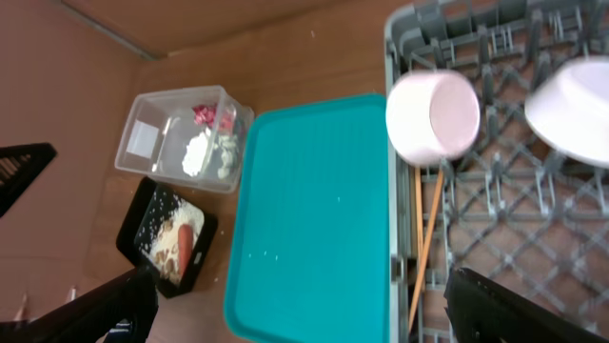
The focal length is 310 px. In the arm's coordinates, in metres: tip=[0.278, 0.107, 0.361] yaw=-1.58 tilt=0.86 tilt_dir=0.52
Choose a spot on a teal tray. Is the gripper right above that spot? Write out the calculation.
Teal tray: pixel (307, 295)
Where the gripper would land: (443, 267)
Error right in the picture ≈ -0.205 m
Error up in the picture ≈ -0.046 m
Picture right, in the arm's axes = (cos(yaw), sin(yaw)) = (cos(-1.58), sin(-1.58)) = (-0.009, -1.000)
Picture up, in the arm's axes = (-sin(yaw), cos(yaw)) = (1.000, -0.009)
Move = error right × picture right + error up × picture up = -0.205 × (-0.009, -1.000) + (-0.046) × (1.000, -0.009) = (-0.044, 0.205) m
New position = tip + move = (0.278, 0.107) + (-0.044, 0.205) = (0.234, 0.312) m
Distance to move = √((-0.044)² + 0.205²) = 0.210 m
Lined up (within 0.02 m)? 0.210 ≥ 0.02, so no
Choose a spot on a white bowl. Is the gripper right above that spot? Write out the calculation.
White bowl: pixel (567, 106)
Where the gripper would land: (443, 267)
Error right in the picture ≈ 0.136 m
Error up in the picture ≈ 0.149 m
Picture right, in the arm's axes = (cos(yaw), sin(yaw)) = (cos(-1.58), sin(-1.58)) = (-0.009, -1.000)
Picture up, in the arm's axes = (-sin(yaw), cos(yaw)) = (1.000, -0.009)
Move = error right × picture right + error up × picture up = 0.136 × (-0.009, -1.000) + 0.149 × (1.000, -0.009) = (0.148, -0.137) m
New position = tip + move = (0.278, 0.107) + (0.148, -0.137) = (0.426, -0.030) m
Distance to move = √(0.148² + (-0.137)²) = 0.202 m
Lined up (within 0.02 m)? 0.202 ≥ 0.02, so no
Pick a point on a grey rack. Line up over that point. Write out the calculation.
Grey rack: pixel (520, 229)
Where the gripper would land: (443, 267)
Error right in the picture ≈ 0.090 m
Error up in the picture ≈ 0.045 m
Picture right, in the arm's axes = (cos(yaw), sin(yaw)) = (cos(-1.58), sin(-1.58)) = (-0.009, -1.000)
Picture up, in the arm's axes = (-sin(yaw), cos(yaw)) = (1.000, -0.009)
Move = error right × picture right + error up × picture up = 0.090 × (-0.009, -1.000) + 0.045 × (1.000, -0.009) = (0.044, -0.090) m
New position = tip + move = (0.278, 0.107) + (0.044, -0.090) = (0.322, 0.017) m
Distance to move = √(0.044² + (-0.090)²) = 0.100 m
Lined up before moving (within 0.02 m)? 0.100 ≥ 0.02, so no
